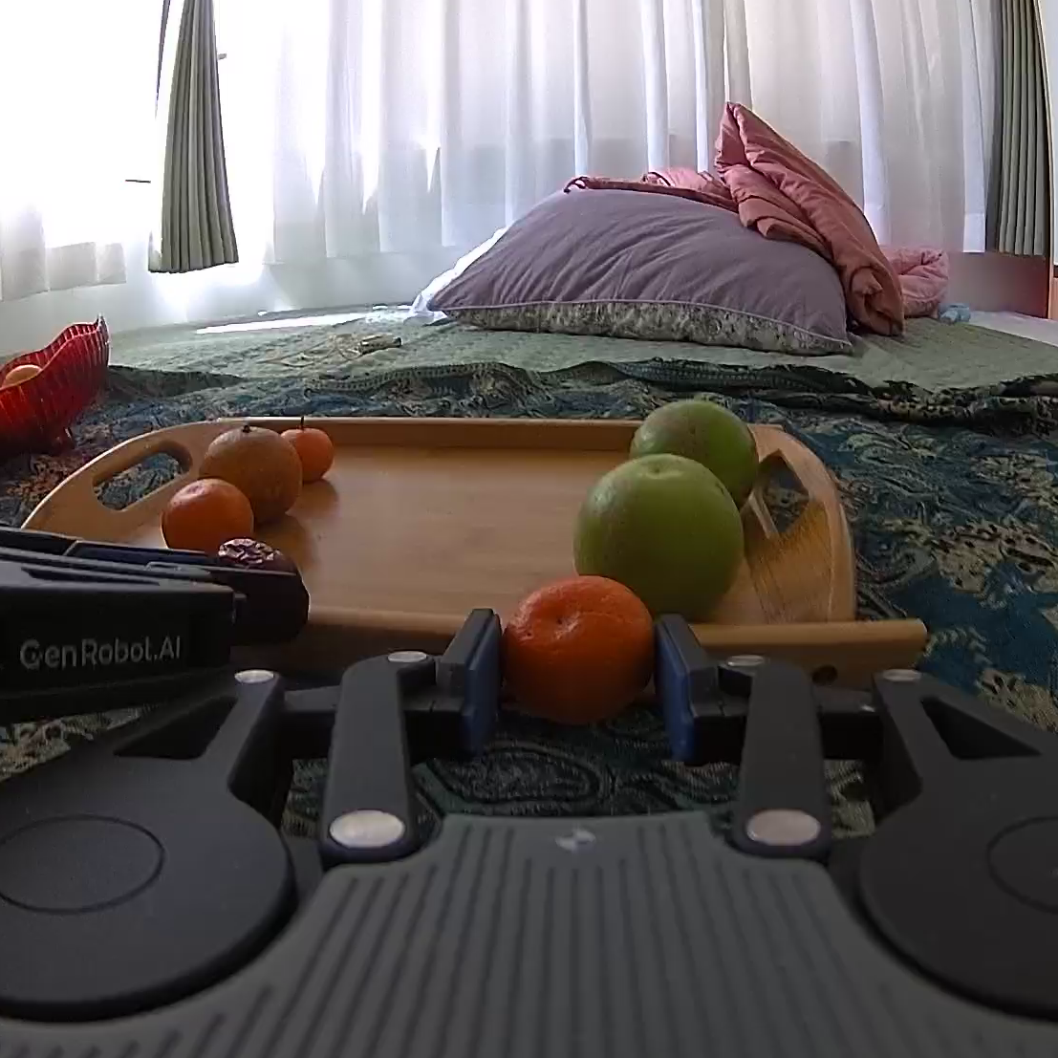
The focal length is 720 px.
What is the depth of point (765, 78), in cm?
157.9
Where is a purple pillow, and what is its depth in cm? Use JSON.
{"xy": [632, 265], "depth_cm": 104.6}
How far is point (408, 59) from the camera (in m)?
1.61
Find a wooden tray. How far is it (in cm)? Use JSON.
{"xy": [435, 519], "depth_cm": 32.9}
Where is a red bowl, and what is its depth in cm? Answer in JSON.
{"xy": [15, 420], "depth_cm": 42.0}
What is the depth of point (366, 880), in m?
0.05
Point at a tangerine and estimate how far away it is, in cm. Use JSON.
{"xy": [578, 644], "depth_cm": 13.1}
